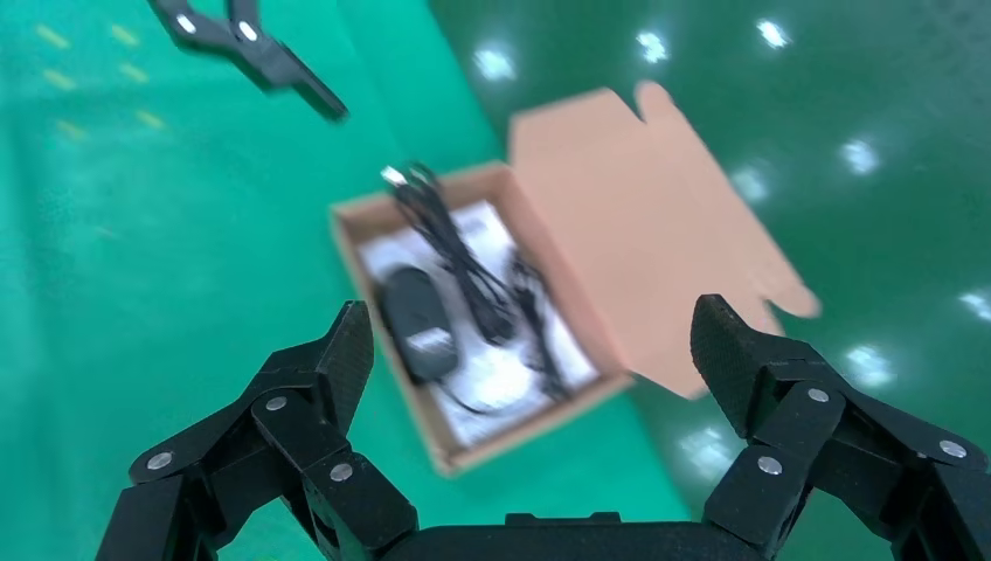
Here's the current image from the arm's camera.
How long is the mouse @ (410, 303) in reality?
11 centimetres.
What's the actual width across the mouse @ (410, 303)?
5 centimetres.
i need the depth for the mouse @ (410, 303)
46 centimetres.
